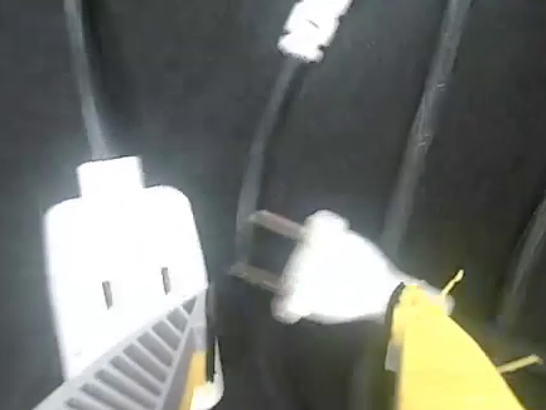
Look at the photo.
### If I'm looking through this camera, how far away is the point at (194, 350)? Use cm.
11.2

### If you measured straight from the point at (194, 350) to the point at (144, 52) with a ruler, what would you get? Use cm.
6.9

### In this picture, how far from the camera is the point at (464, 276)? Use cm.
14.8

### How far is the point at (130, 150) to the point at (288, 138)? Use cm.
3.8

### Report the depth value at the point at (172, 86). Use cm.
13.6

